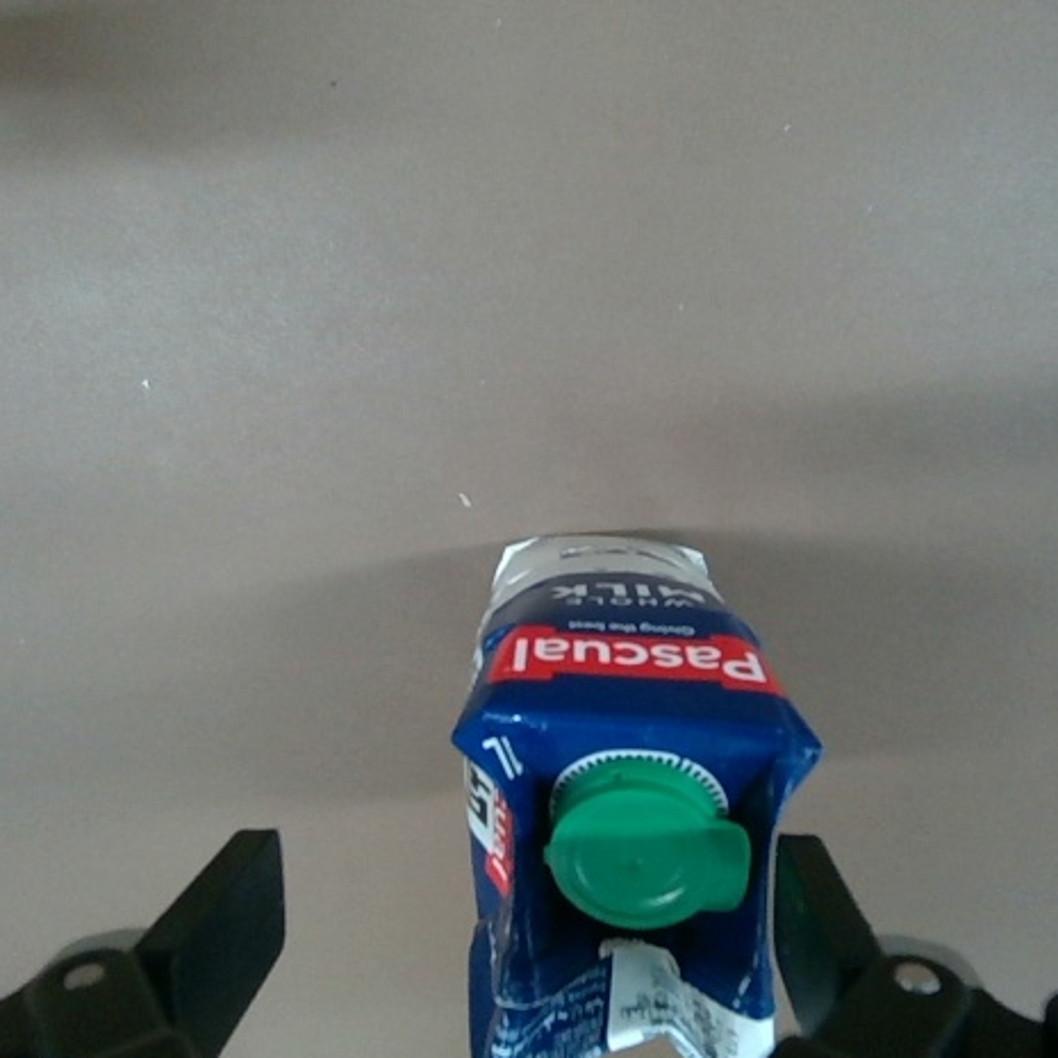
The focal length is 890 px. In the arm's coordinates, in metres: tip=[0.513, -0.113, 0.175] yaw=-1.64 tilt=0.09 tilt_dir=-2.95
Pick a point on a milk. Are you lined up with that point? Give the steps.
Milk: at (622, 845)
Spot straight below the gripper: (527, 889)
Gap right in the image ≈ 0.017 m
Gap up in the image ≈ 0.014 m
Image right, in the arm's axes = (cos(yaw), sin(yaw)) = (cos(-1.64), sin(-1.64)) = (-0.069, -0.998)
Image up, in the arm's axes = (-sin(yaw), cos(yaw)) = (0.998, -0.069)
Move = gap right × image right + gap up × image up = 0.017 × (-0.069, -0.998) + 0.014 × (0.998, -0.069) = (0.013, -0.018) m
Target = tip + move = (0.513, -0.113) + (0.013, -0.018) = (0.526, -0.131) m
Length of the move = √(0.013² + (-0.018)²) = 0.022 m
Lined up (within 0.02 m)? 0.022 ≥ 0.02, so no
